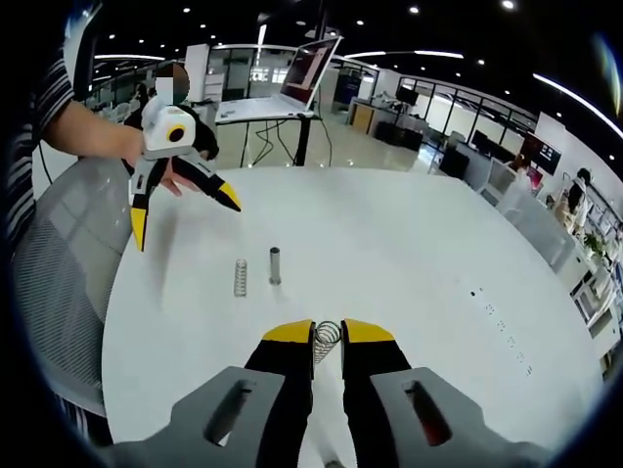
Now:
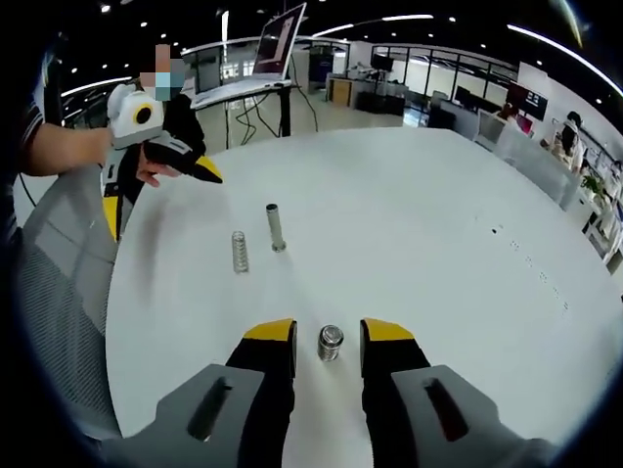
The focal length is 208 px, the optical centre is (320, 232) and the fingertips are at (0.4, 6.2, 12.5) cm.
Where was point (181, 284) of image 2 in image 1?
[187, 295]
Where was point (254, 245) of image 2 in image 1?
[254, 275]
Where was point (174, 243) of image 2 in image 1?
[186, 252]
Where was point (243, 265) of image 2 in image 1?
[242, 290]
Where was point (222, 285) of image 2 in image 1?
[221, 305]
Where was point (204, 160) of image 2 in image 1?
[227, 187]
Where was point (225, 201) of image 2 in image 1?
[237, 223]
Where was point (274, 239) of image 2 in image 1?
[272, 274]
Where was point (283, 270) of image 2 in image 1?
[275, 302]
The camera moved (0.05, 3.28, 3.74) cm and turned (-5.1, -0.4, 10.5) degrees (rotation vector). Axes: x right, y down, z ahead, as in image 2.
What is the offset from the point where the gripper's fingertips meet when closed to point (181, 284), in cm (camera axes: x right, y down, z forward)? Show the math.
Same point in image 1: (187, 295)
Lens distortion: large, but it mostly cancels out here
With the camera's turn undone = (187, 295) rotated by (5.1, 0.4, -10.5) degrees = (204, 297)
Shift in x = 204 - 181 = 23 px
Pixels from centre = 204 - 320 = -116 px
Depth = (focal length * move right - pixels from centre * move ahead) / shift = (208 * 0.05 - (-116) * 3.74) / 23 = (10.4 - (-433.84)) / 23 = 444.24 / 23 = 19.3 cm
Right of the camera ≈ -15.8 cm
Down from the camera ≈ 5.9 cm
Offset = (right, down, depth) - fingertips = (-15.8, 5.9, 19.3) - (0.4, 6.2, 12.5) = (-16.2, -0.3, 6.8) cm
If I closed now, would that point be between the fingertips? no
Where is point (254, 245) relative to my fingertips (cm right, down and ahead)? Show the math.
Same point in image 1: (254, 275)
Lens distortion: too large to triangulate
Estimated depth ≈ 23.7 cm
Right of the camera ≈ -7.7 cm
Down from the camera ≈ 1.5 cm
Offset = (right, down, depth) - fingertips = (-7.7, 1.5, 23.7) - (0.4, 6.2, 12.5) = (-8.1, -4.7, 11.2) cm
If I closed now, would that point be between the fingertips? no
